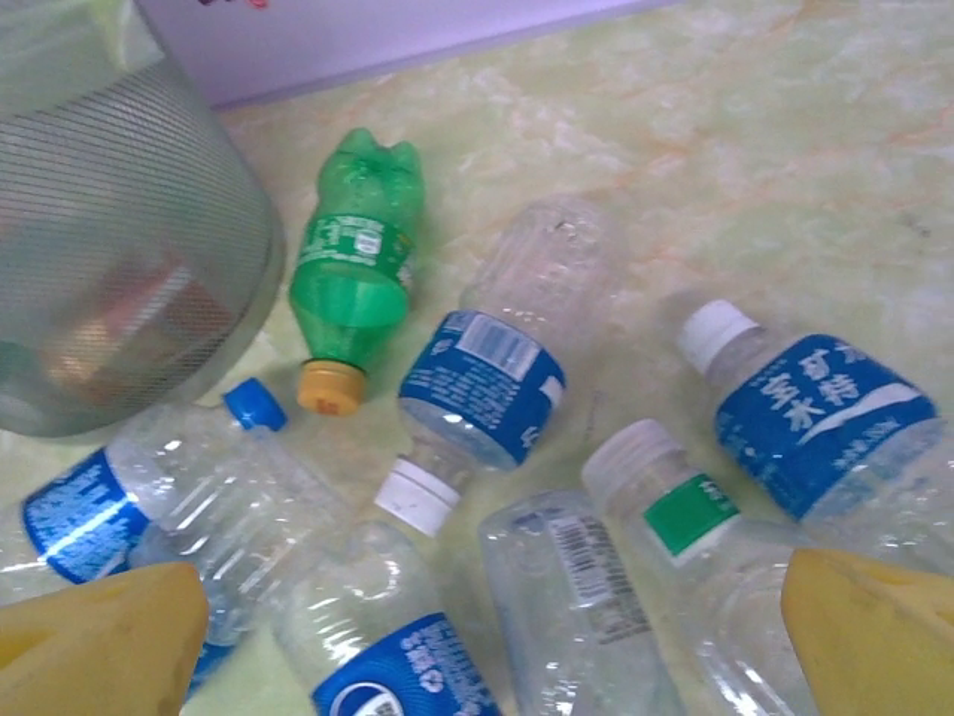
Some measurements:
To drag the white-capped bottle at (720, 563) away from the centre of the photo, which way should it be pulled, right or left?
right

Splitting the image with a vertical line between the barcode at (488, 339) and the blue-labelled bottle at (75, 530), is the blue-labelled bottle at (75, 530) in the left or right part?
left

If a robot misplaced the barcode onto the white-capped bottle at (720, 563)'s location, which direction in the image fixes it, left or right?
left

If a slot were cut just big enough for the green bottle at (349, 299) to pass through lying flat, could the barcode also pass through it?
yes

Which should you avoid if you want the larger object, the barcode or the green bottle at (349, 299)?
the barcode

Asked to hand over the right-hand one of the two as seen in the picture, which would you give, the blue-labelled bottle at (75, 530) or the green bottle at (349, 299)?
the green bottle

